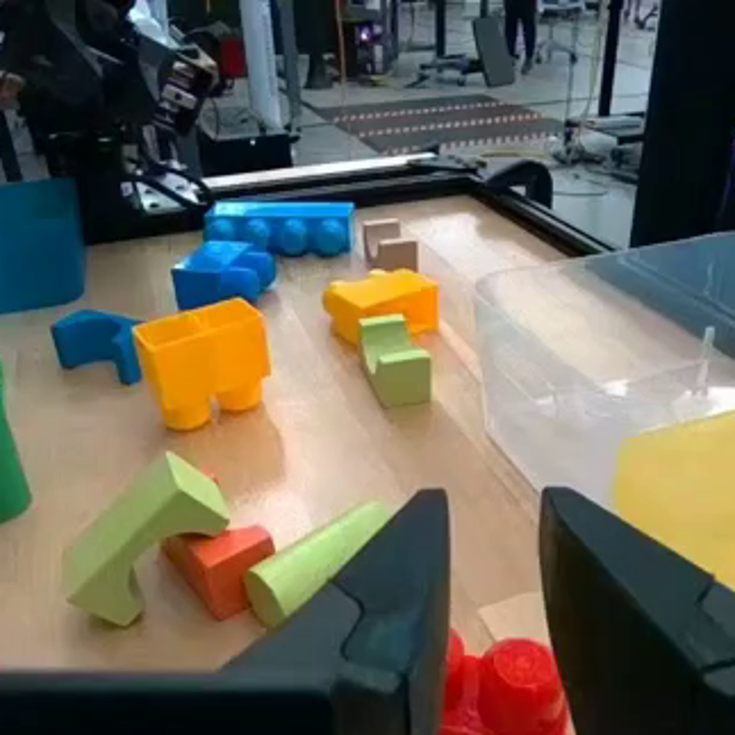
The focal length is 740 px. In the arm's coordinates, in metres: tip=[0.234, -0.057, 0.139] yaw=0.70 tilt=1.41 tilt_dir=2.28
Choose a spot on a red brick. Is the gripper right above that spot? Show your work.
Red brick: at (504, 697)
Spot straight below the gripper: below the image
Gap right in the image ≈ 0.012 m
Gap up in the image ≈ 0.066 m
Image right, in the arm's axes = (cos(yaw), sin(yaw)) = (cos(0.70), sin(0.70)) = (0.765, 0.644)
Image up, in the arm's axes = (-sin(yaw), cos(yaw)) = (-0.644, 0.765)
Move = gap right × image right + gap up × image up = 0.012 × (0.765, 0.644) + 0.066 × (-0.644, 0.765) = (-0.033, 0.058) m
Goal = tip + move = (0.234, -0.057) + (-0.033, 0.058) = (0.201, 0.001) m
Distance to move = √((-0.033)² + 0.058²) = 0.067 m
Lined up (within 0.02 m)? 0.067 ≥ 0.02, so no
